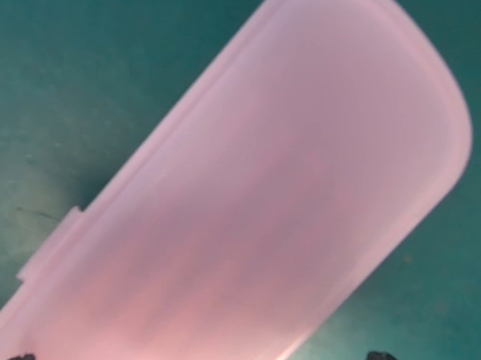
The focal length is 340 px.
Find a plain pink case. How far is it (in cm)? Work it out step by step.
Location: (307, 151)
Edges: (105, 188), (288, 356)
Span in the image = √((288 − 105)² + (356 − 188)²) = 248 px
Physical span ≈ 8.3 cm
Depth = focal length × physical span / span in the image = 340 × 8.3 / 248 = 11.4 cm
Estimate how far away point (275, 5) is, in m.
0.097
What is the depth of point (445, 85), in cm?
10.5
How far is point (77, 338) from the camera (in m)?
0.109
